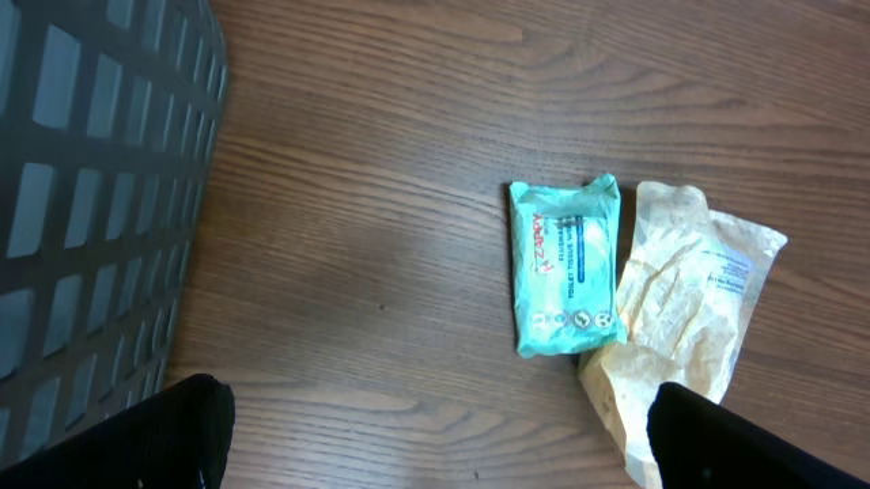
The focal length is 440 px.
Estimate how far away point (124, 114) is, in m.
0.157
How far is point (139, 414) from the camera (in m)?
0.072
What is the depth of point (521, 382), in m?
0.342
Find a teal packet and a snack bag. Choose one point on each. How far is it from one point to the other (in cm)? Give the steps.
Teal packet: pixel (563, 218), depth ~ 30.9 cm
Snack bag: pixel (699, 264), depth ~ 29.9 cm
Gap in the image plane ~ 9.6 cm
Depth gap = 30.9 - 29.9 = 1.0 cm
Distance = sqrt(gap in the image plane**2 + depth gap**2) = sqrt(9.6**2 + 1.0**2) = 9.7 cm
